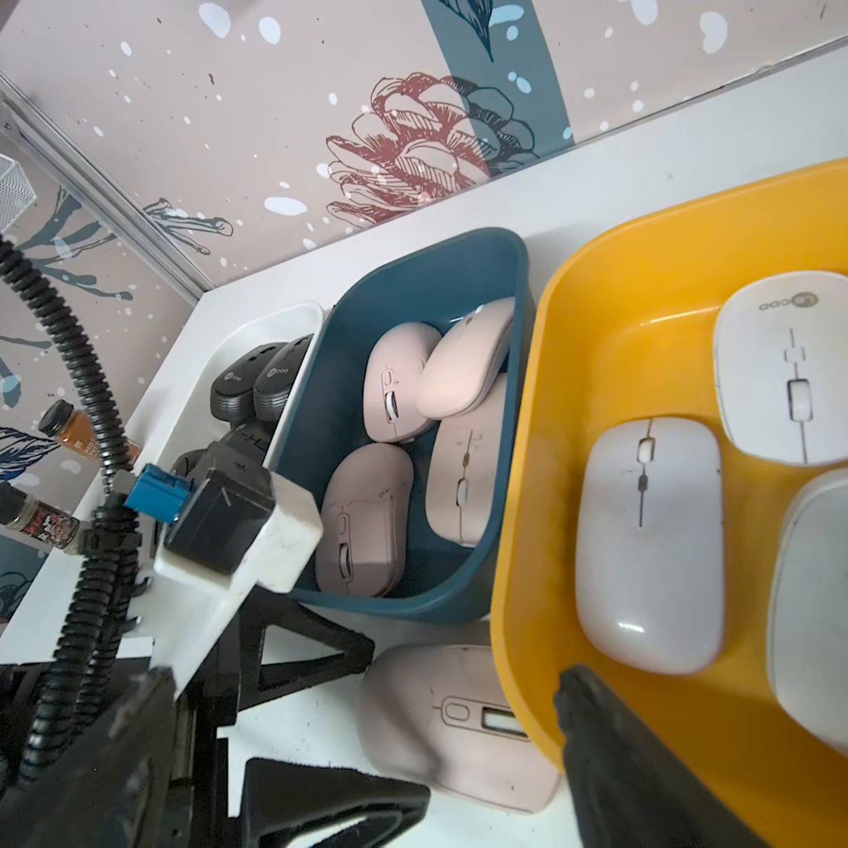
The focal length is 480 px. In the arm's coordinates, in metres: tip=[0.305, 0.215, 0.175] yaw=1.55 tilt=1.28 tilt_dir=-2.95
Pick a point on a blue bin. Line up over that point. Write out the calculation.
Blue bin: pixel (430, 287)
Going straight down, the gripper lands at: (588, 794)
Gap right in the image ~ -0.019 m
Gap up in the image ~ 0.293 m
Image right, in the arm's axes = (cos(yaw), sin(yaw)) = (cos(1.55), sin(1.55)) = (0.021, 1.000)
Image up, in the arm's axes = (-sin(yaw), cos(yaw)) = (-1.000, 0.021)
Move = gap right * image right + gap up * image up = -0.019 * (0.021, 1.000) + 0.293 * (-1.000, 0.021) = (-0.293, -0.013) m
New position = tip + move = (0.305, 0.215) + (-0.293, -0.013) = (0.012, 0.202) m
Distance to move = sqrt((-0.293)**2 + (-0.013)**2) = 0.293 m
Lined up before the move (within 0.02 m)? 0.293 >= 0.02, so no
